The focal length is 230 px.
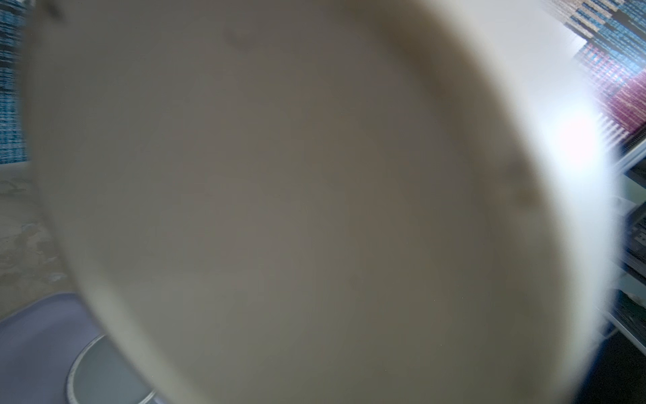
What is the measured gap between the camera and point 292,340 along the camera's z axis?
0.076m

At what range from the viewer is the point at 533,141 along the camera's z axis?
67mm

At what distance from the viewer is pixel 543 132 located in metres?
0.069

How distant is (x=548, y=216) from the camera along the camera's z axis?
0.059 m

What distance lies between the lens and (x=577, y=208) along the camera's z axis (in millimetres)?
64

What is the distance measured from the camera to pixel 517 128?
0.066 metres

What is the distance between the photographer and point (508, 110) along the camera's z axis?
66 millimetres

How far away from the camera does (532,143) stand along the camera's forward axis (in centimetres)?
6.6

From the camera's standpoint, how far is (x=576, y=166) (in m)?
0.078
